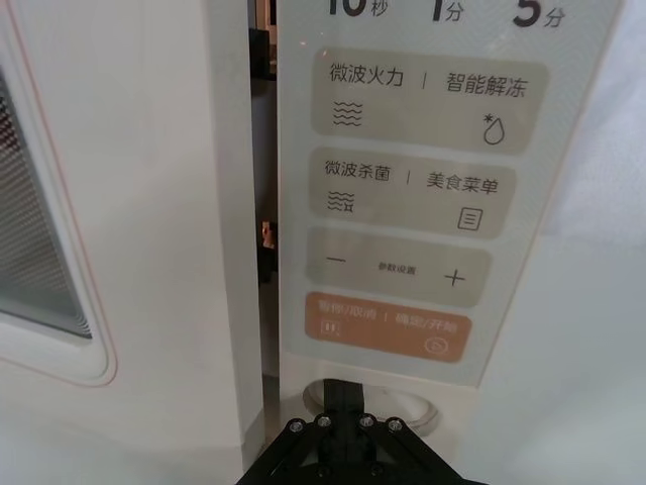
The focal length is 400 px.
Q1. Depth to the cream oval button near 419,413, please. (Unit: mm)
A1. Somewhere near 164 mm.

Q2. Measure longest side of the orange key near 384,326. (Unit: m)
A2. 0.058 m, roughly.

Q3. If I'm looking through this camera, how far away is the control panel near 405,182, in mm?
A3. That's 114 mm.

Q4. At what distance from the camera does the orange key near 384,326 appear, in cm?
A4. Around 14.3 cm.

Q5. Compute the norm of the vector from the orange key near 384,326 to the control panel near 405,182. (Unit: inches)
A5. It's about 2.2 in.

